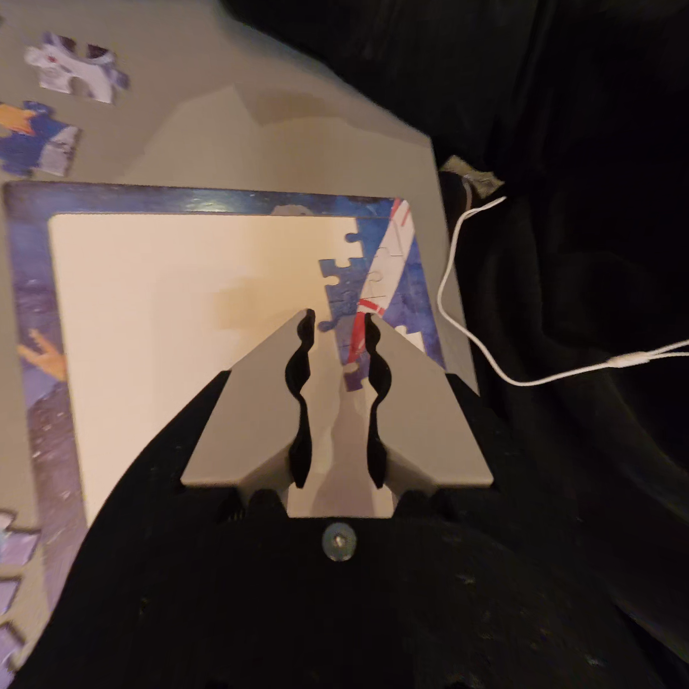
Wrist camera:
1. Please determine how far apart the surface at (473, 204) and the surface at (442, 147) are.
2.6 inches.
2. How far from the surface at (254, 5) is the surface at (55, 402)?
9.5 inches.
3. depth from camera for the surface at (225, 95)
6.7 inches.
